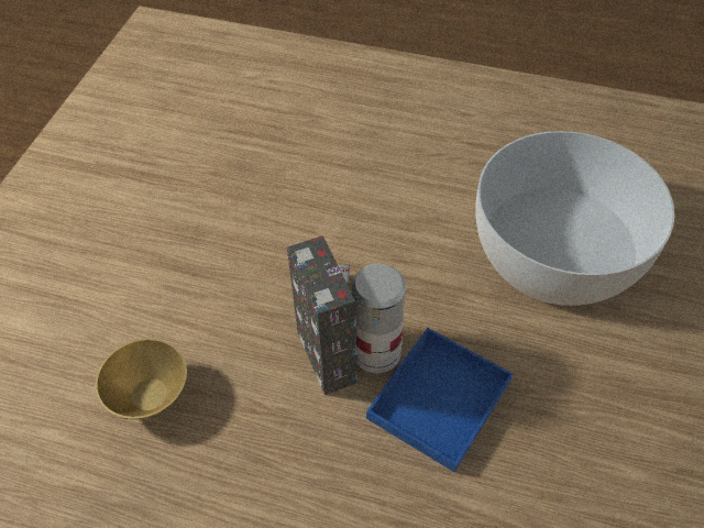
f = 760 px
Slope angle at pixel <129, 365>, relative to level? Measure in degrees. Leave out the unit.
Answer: 53
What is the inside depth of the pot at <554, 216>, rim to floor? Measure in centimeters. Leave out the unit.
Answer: 8.1
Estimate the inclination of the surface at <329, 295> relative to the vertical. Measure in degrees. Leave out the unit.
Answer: 90
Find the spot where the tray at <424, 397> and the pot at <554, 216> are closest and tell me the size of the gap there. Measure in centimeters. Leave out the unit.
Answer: 9.6
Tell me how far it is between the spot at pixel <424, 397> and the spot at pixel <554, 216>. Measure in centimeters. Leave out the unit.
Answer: 30.2
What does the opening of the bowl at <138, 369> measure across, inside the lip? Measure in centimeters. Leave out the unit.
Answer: 8.8
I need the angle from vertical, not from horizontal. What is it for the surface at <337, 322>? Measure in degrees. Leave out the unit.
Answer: 0
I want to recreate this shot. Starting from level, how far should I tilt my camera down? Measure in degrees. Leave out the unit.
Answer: 53
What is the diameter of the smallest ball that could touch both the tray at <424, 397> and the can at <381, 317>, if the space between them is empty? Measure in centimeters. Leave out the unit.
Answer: 0.7
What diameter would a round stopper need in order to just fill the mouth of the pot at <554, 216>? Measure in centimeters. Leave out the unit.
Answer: 21.2
